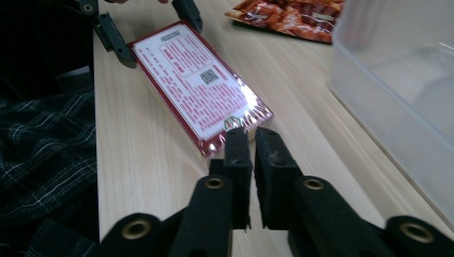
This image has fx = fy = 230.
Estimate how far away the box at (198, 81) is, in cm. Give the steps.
Real span ≈ 5.6 cm
Endpoints: (167, 104), (224, 63)
Span in the image = sqrt((224 - 167)^2 + (104 - 63)^2) = 70 px
Depth = focal length * real span / span in the image = 230 * 5.6 / 70 = 18.4 cm
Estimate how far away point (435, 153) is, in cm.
12.4
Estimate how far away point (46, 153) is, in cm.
22.1
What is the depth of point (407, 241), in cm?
4.9
